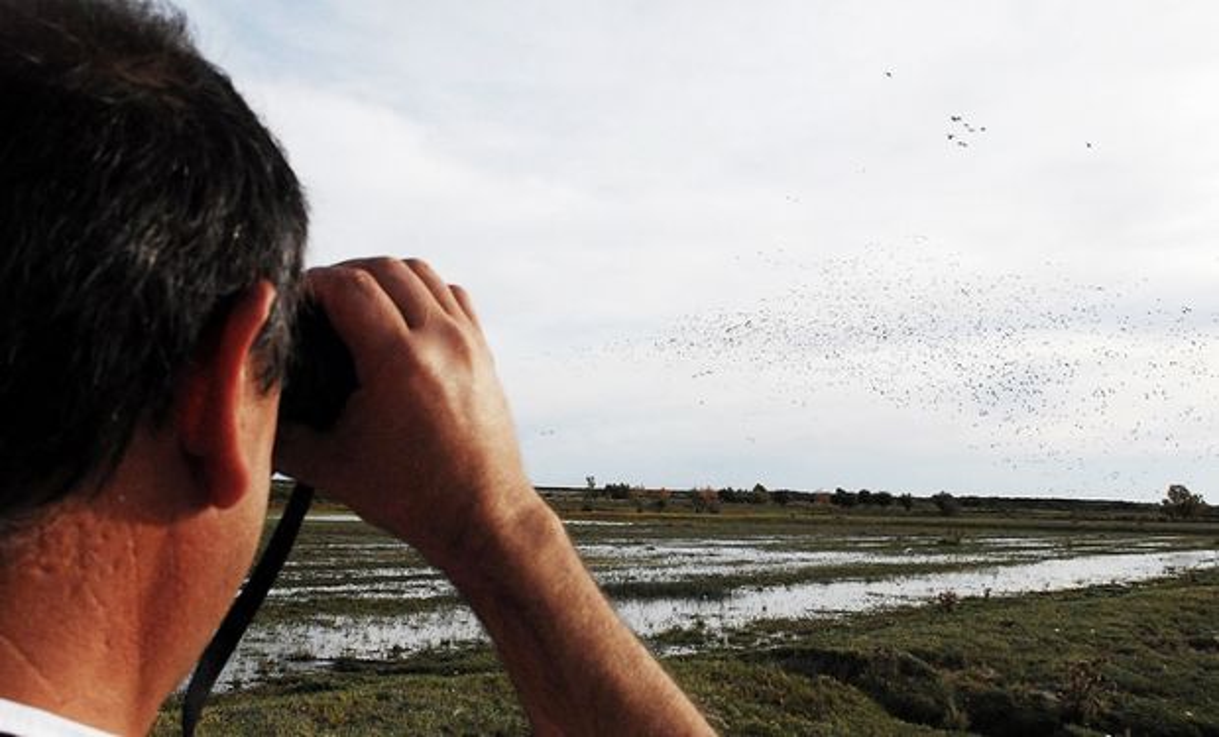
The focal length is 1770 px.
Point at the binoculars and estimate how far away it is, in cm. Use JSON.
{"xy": [317, 372], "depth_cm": 70.9}
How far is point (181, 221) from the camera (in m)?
0.62
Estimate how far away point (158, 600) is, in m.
0.63
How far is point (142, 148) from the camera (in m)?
0.62
